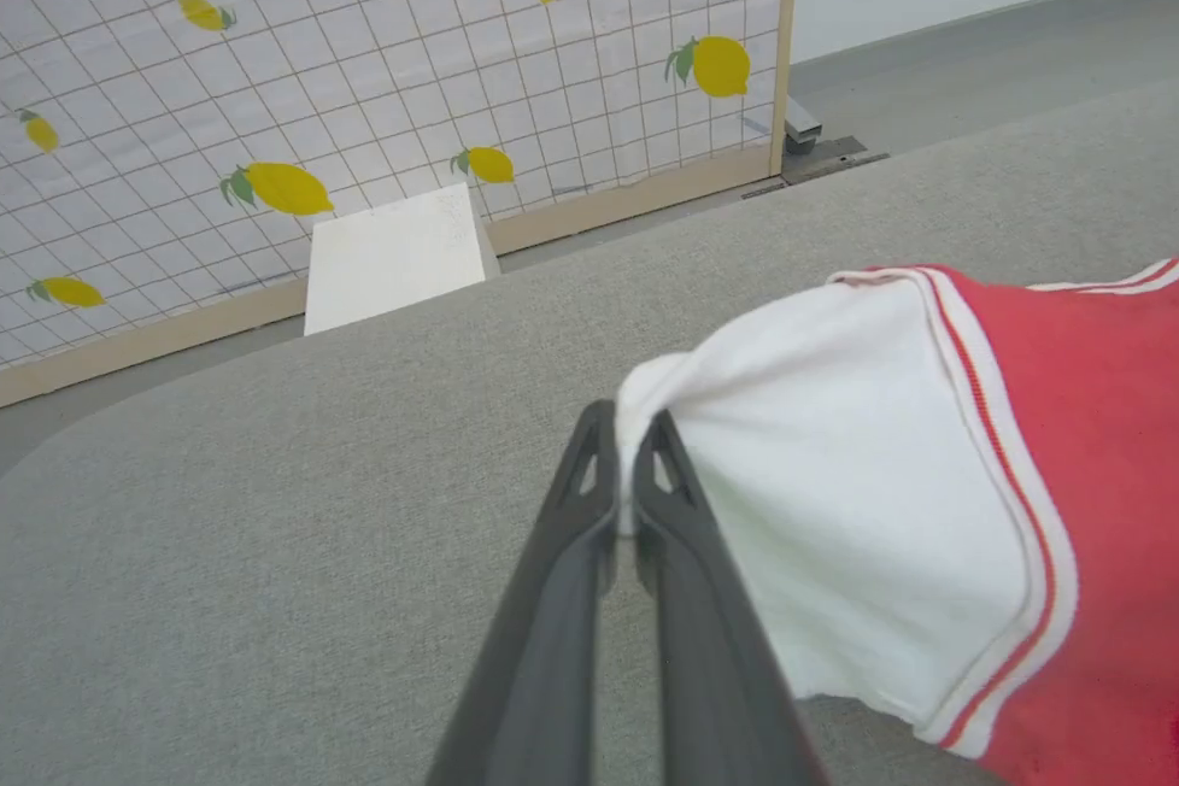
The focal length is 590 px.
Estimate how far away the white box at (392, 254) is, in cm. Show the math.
True span ≈ 22.7 cm
Endpoints: (308, 280), (483, 228)
Span in pixels = √((483 − 308)² + (280 − 228)²) = 183 px
Depth = focal length × true span ÷ span in pixels = 590 × 22.7 ÷ 183 = 73.2 cm
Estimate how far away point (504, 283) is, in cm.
36.3
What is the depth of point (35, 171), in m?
0.642
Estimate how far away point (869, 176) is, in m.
0.369
